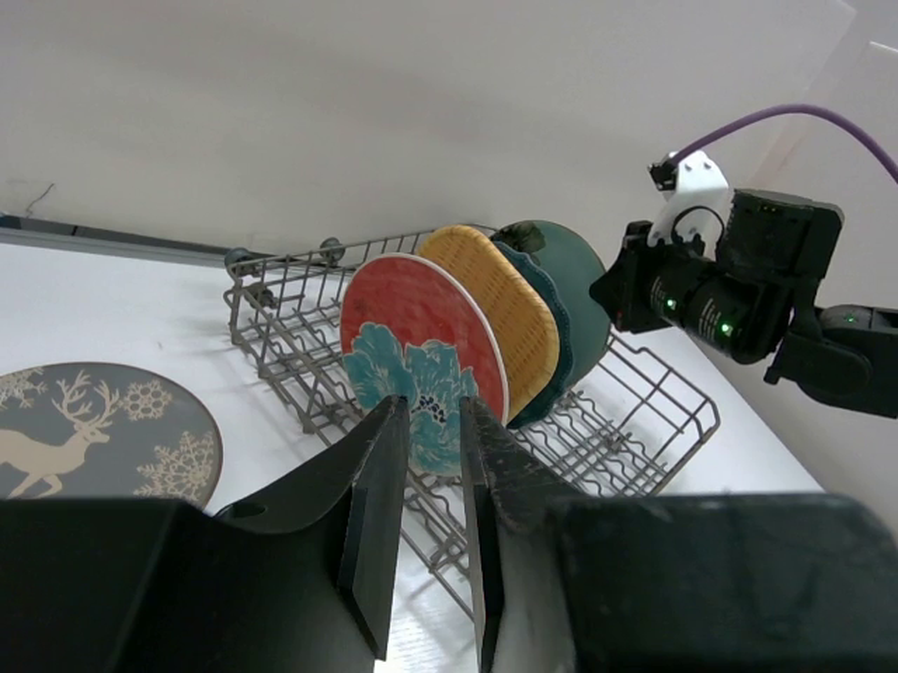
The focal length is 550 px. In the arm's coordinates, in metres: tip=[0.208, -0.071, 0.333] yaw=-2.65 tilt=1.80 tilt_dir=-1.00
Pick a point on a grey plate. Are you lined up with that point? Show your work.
Grey plate: at (89, 428)
Going straight down, the gripper lands: below the picture
Offset right in the picture ≈ -0.208 m
Offset up in the picture ≈ 0.213 m
Picture right, in the arm's axes = (cos(yaw), sin(yaw)) = (cos(-2.65), sin(-2.65)) = (-0.882, -0.472)
Picture up, in the arm's axes = (-sin(yaw), cos(yaw)) = (0.472, -0.882)
Move = offset right × picture right + offset up × picture up = -0.208 × (-0.882, -0.472) + 0.213 × (0.472, -0.882) = (0.284, -0.090) m
Goal = tip + move = (0.208, -0.071) + (0.284, -0.090) = (0.492, -0.161) m
Length of the move = √(0.284² + (-0.090)²) = 0.298 m
Lined up (within 0.02 m)? 0.298 ≥ 0.02, so no
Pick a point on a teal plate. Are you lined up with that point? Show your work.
Teal plate: at (540, 405)
Going straight down, the gripper lands: below the picture
Offset right in the picture ≈ 0.182 m
Offset up in the picture ≈ 0.296 m
Picture right, in the arm's axes = (cos(yaw), sin(yaw)) = (cos(-2.65), sin(-2.65)) = (-0.882, -0.472)
Picture up, in the arm's axes = (-sin(yaw), cos(yaw)) = (0.472, -0.882)
Move = offset right × picture right + offset up × picture up = 0.182 × (-0.882, -0.472) + 0.296 × (0.472, -0.882) = (-0.021, -0.347) m
Goal = tip + move = (0.208, -0.071) + (-0.021, -0.347) = (0.187, -0.418) m
Length of the move = √((-0.021)² + (-0.347)²) = 0.348 m
Lined up (within 0.02 m)? 0.348 ≥ 0.02, so no
